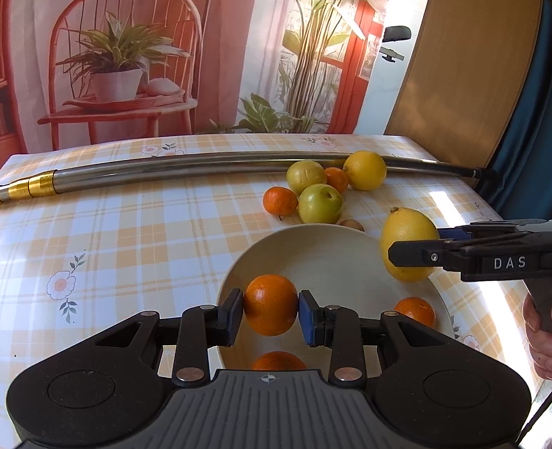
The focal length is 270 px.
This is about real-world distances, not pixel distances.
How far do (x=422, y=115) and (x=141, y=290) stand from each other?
0.74m

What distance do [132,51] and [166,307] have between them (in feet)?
2.03

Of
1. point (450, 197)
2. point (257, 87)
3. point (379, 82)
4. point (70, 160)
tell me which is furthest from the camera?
point (379, 82)

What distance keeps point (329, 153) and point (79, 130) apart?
0.66 m

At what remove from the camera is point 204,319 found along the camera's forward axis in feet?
0.31

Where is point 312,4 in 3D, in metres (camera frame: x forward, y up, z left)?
(0.512, 0.565, -0.097)

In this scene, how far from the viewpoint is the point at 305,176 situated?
0.954ft

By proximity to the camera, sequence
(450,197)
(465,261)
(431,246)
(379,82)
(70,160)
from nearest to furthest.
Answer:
(465,261) → (431,246) → (70,160) → (450,197) → (379,82)

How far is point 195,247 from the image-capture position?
237 mm

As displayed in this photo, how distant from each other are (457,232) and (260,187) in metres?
0.22

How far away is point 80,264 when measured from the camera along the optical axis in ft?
0.63

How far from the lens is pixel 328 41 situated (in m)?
0.59

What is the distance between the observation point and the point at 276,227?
27.6 cm

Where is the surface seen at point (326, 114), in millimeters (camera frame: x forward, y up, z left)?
(753, 332, -154)

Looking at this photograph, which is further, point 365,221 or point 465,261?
point 365,221

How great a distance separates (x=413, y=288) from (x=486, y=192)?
0.64 metres

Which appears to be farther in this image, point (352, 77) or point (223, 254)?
point (352, 77)

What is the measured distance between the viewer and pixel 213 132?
2.359 feet

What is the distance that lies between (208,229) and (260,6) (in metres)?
0.59

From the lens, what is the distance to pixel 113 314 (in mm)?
171

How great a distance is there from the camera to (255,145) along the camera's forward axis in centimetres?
40.9

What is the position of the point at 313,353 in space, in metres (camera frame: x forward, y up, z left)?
(0.179, -0.094, -0.028)

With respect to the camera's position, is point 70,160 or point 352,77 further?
point 352,77
